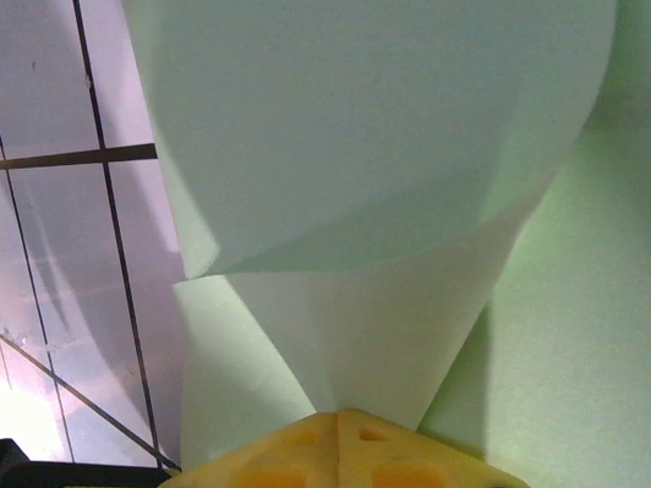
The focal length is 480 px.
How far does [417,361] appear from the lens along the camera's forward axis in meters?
0.078

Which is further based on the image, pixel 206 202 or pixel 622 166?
pixel 206 202

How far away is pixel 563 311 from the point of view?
0.061 meters

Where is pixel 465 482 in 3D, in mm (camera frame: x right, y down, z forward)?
(19, 32, 64)

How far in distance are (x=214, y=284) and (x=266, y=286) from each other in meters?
0.019

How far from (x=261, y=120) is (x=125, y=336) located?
10.2 cm

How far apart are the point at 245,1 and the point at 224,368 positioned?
0.080m

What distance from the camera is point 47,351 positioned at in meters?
0.228

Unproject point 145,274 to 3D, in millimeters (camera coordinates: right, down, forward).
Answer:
(-52, 9, 139)

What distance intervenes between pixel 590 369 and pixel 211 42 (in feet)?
0.283

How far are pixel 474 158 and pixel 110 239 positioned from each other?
0.403ft

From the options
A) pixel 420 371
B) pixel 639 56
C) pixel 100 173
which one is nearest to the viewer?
pixel 639 56

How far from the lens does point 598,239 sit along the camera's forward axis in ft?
0.186

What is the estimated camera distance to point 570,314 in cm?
6.0

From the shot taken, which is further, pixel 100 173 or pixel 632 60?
pixel 100 173

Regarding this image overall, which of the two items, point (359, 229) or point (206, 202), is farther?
point (206, 202)

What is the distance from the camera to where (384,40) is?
0.229 feet

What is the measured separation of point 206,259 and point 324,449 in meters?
0.056

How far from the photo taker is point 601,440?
0.061m

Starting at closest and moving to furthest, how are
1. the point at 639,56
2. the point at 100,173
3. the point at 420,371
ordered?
the point at 639,56, the point at 420,371, the point at 100,173

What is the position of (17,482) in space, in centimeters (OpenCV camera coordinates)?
(-7.5, 5.8, 11.5)

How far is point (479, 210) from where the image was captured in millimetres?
65

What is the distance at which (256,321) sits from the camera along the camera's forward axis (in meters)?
0.104
